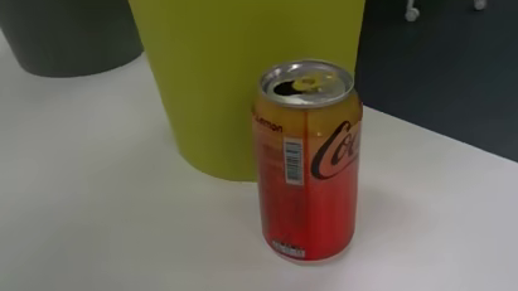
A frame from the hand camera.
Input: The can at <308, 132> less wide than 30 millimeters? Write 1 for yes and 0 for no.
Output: 0
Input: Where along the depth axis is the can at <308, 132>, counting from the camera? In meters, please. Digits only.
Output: 0.269
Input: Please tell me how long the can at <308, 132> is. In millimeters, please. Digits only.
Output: 129
